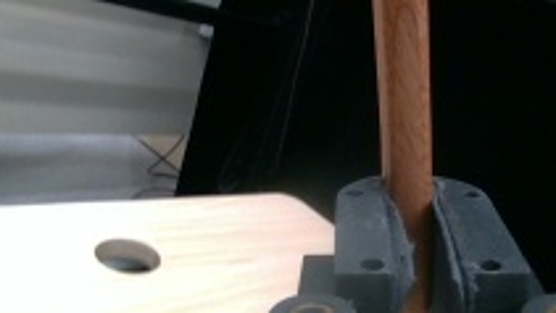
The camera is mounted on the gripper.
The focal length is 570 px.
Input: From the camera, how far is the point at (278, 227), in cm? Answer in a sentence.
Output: The point at (278, 227) appears at a camera distance of 59.1 cm.
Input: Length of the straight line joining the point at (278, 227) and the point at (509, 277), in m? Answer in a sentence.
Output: The actual distance between the point at (278, 227) and the point at (509, 277) is close to 0.522 m.
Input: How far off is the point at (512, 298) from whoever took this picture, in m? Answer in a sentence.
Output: The distance from the camera to the point at (512, 298) is 0.074 m.
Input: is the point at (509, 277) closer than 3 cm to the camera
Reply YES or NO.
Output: NO.
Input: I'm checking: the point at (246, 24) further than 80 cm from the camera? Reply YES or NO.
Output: YES.
